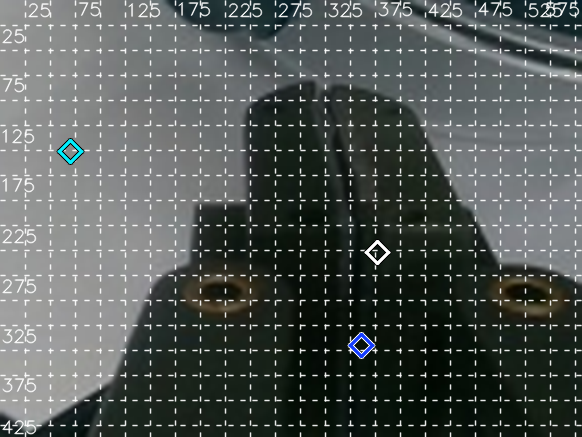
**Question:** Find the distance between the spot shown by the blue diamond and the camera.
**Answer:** 8.4 centimetres

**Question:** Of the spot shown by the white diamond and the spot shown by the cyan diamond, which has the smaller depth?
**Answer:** the spot shown by the white diamond

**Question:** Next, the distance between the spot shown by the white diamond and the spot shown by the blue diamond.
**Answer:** 0.9 centimetres

